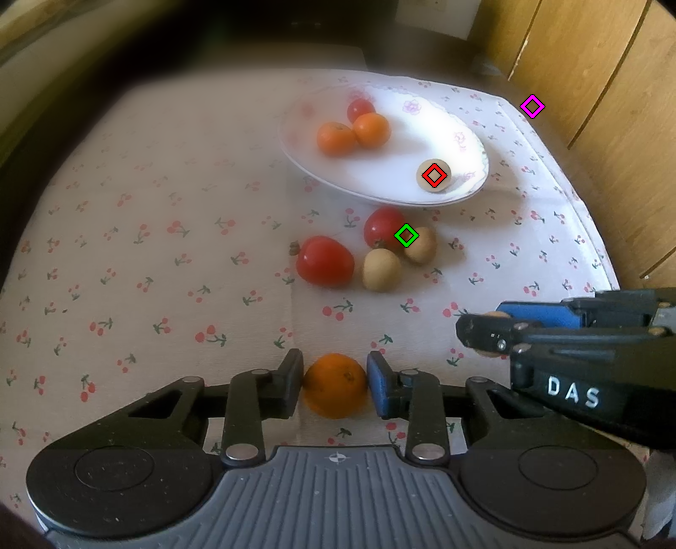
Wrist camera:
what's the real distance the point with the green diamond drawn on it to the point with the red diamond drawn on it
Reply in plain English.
I get 59 mm.
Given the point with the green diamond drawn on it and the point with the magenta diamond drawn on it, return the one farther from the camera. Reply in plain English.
The point with the magenta diamond drawn on it is the more distant one.
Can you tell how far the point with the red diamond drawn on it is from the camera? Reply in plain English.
About 226 mm.
